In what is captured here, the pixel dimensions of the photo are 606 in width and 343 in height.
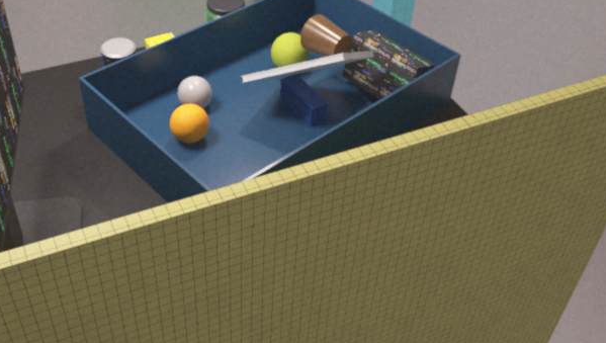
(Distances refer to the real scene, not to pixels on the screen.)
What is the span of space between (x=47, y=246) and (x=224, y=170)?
0.615 meters

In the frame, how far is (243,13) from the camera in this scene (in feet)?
4.882

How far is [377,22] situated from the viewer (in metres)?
1.516

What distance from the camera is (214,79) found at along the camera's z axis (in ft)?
4.898

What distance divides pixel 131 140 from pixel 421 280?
541 millimetres

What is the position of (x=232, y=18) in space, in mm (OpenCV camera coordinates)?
(-146, -315, 1473)

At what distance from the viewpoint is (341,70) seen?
1541mm

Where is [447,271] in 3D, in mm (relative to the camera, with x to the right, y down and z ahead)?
(212, 147, 1073)

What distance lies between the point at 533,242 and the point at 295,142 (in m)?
0.464

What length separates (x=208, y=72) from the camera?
1510 millimetres

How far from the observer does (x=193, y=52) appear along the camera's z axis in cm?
144.5

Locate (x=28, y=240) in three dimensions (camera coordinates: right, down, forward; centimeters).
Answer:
(-43.9, 11.0, 114.2)

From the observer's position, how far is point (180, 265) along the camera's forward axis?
0.788 meters

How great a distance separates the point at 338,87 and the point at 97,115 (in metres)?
0.495

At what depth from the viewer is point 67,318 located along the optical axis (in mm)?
760

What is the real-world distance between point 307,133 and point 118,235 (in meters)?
0.710

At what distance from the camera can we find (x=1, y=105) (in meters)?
1.027
